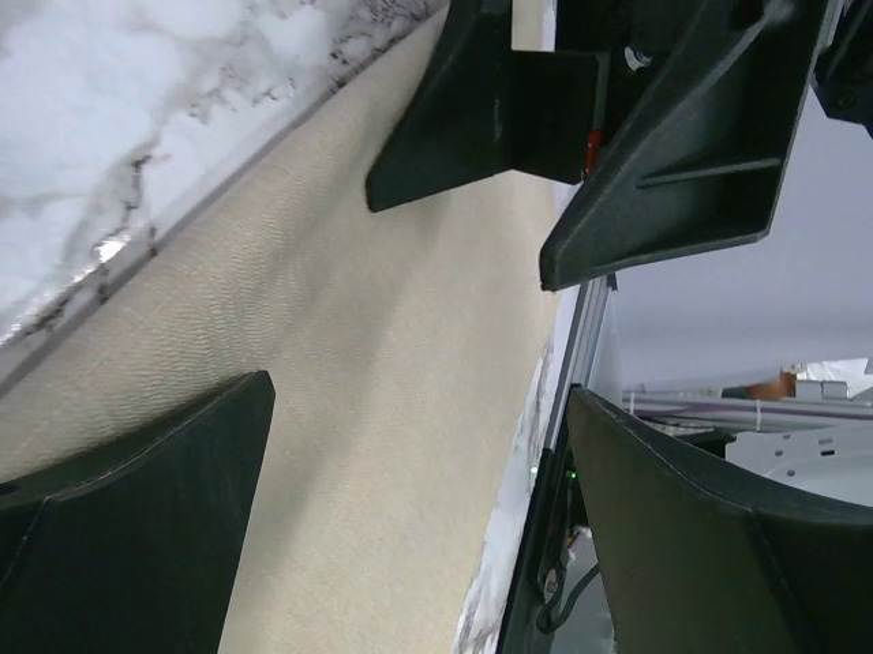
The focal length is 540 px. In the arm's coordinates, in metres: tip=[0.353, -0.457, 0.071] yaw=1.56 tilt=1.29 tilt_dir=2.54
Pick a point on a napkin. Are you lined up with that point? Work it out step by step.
Napkin: pixel (343, 368)
Going straight down, the gripper lands at: (291, 395)
Offset right in the picture ≈ 0.026 m
Offset up in the picture ≈ 0.008 m
Picture right, in the arm's axes = (cos(yaw), sin(yaw)) = (cos(1.56), sin(1.56)) = (0.011, 1.000)
Picture up, in the arm's axes = (-sin(yaw), cos(yaw)) = (-1.000, 0.011)
Move = offset right · picture right + offset up · picture up = 0.026 · (0.011, 1.000) + 0.008 · (-1.000, 0.011) = (-0.008, 0.026) m
New position = tip + move = (0.353, -0.457) + (-0.008, 0.026) = (0.345, -0.431) m
Distance to move = √((-0.008)² + 0.026²) = 0.027 m
Lined up (within 0.02 m)? 0.027 ≥ 0.02, so no
